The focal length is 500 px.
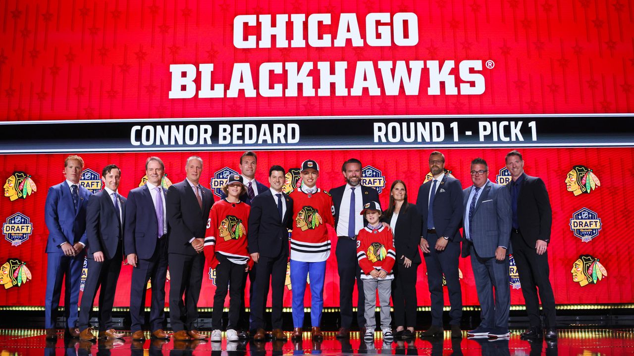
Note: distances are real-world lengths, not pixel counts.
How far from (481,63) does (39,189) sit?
17.6ft

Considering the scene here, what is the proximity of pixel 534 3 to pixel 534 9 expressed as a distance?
0.08 meters

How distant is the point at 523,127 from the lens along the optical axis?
5.75 meters

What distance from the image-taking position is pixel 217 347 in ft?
12.7

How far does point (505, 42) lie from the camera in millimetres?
5980

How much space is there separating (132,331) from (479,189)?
326cm

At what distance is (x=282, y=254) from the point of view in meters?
4.29

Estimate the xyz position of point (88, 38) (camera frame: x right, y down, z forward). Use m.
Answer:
(-2.78, -1.70, 6.12)

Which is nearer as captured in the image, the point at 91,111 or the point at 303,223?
the point at 303,223

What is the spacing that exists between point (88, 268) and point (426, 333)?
3010 millimetres

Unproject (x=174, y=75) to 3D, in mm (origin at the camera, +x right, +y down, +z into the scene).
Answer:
(-1709, -1229, 6020)

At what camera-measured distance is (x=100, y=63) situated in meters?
6.07

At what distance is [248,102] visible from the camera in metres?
5.95

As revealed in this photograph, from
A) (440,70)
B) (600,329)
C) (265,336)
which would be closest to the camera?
(265,336)

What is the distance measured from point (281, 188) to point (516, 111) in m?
3.16

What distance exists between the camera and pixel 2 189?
5.84 meters

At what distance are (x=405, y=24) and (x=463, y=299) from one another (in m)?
3.28

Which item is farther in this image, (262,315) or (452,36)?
(452,36)

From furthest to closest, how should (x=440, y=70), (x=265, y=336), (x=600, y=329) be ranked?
(x=440, y=70)
(x=600, y=329)
(x=265, y=336)

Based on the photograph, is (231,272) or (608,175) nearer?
(231,272)

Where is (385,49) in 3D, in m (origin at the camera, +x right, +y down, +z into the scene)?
(0.82, -1.55, 6.04)

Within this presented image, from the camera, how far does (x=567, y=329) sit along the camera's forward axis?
5.02 metres

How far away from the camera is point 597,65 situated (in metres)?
5.92
